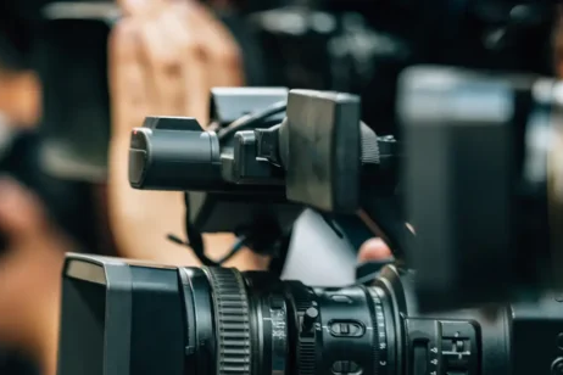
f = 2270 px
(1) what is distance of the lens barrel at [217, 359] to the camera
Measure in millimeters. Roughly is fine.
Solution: That's 1082 mm.
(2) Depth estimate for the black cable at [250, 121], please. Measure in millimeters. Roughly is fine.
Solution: Roughly 1090 mm from the viewpoint.
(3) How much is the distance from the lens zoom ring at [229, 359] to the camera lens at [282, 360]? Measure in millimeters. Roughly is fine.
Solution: Straight line: 27 mm.
